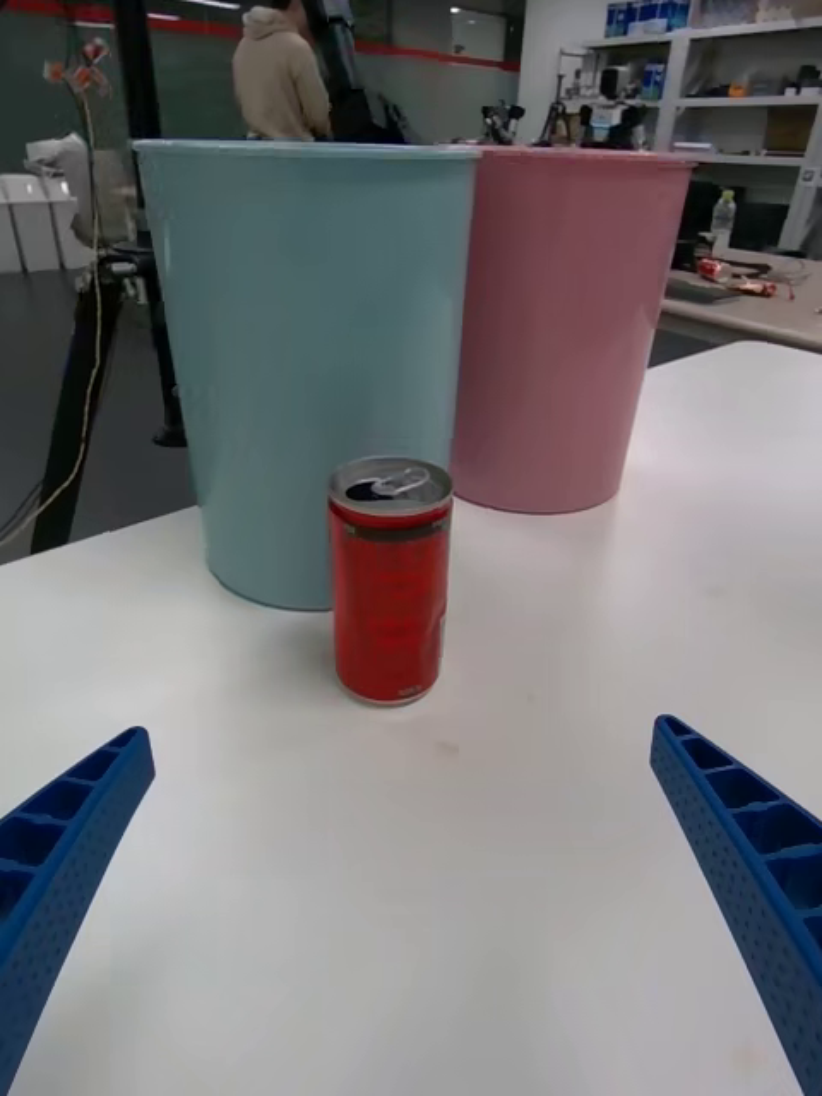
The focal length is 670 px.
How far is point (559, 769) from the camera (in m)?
0.279
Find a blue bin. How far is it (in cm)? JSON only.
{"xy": [305, 360], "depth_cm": 29.5}
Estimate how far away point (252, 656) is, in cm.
34.2
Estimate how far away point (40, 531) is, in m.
0.783
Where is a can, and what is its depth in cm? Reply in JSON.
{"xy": [391, 579], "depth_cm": 27.3}
